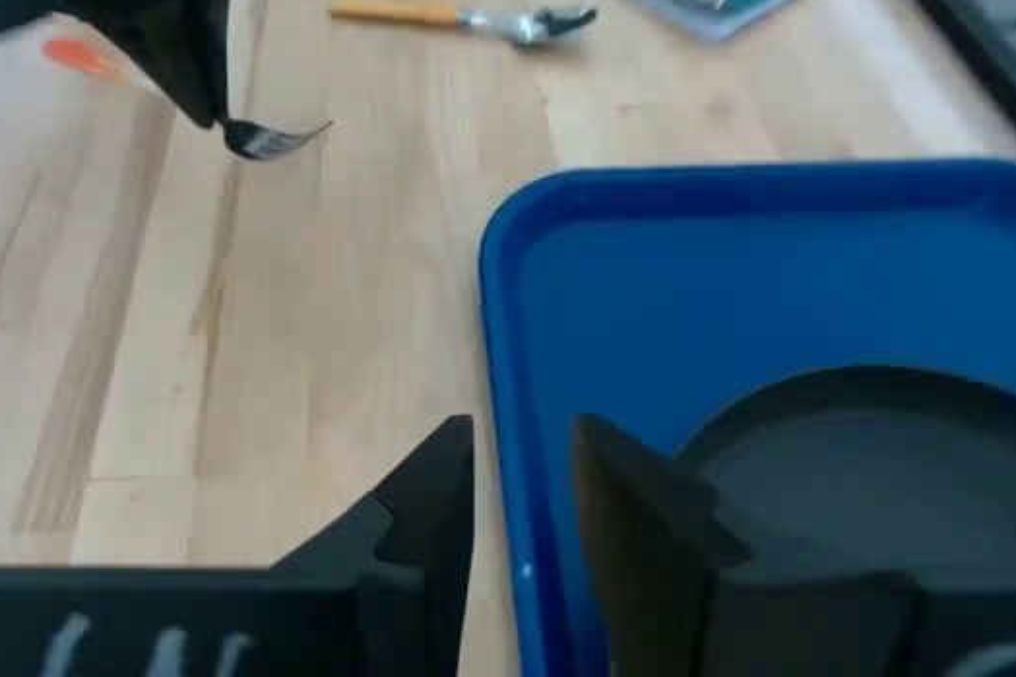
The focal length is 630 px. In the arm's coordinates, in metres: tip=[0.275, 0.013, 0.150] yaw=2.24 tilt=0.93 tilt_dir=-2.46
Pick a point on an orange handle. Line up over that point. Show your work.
Orange handle: pixel (392, 10)
Where the gripper would land: (487, 602)
Error right in the image ≈ -0.060 m
Error up in the image ≈ 0.385 m
Image right, in the arm's axes = (cos(yaw), sin(yaw)) = (cos(2.24), sin(2.24)) = (-0.620, 0.784)
Image up, in the arm's axes = (-sin(yaw), cos(yaw)) = (-0.784, -0.620)
Move = error right · image right + error up · image up = -0.060 · (-0.620, 0.784) + 0.385 · (-0.784, -0.620) = (-0.265, -0.286) m
Goal = tip + move = (0.275, 0.013) + (-0.265, -0.286) = (0.010, -0.273) m
Length of the move = √((-0.265)² + (-0.286)²) = 0.390 m
Lined up before the move (within 0.02 m)? 0.390 ≥ 0.02, so no
